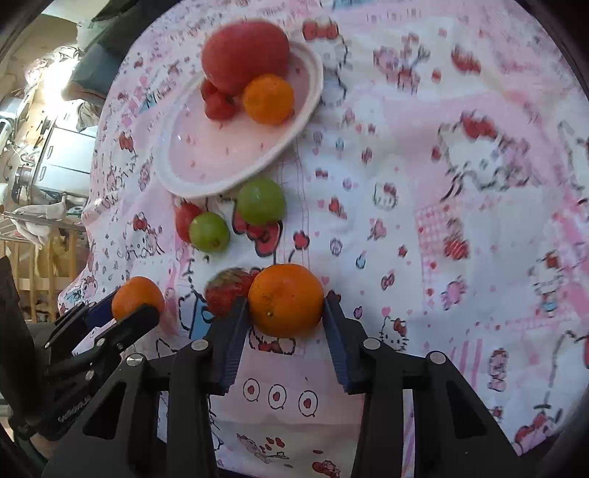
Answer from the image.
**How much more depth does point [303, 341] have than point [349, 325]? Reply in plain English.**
About 4.3 cm further away.

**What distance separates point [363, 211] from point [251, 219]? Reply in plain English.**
7.3 cm

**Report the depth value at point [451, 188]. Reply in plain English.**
About 9.9 cm from the camera.

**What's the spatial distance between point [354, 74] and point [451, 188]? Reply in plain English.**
Approximately 12.1 cm.

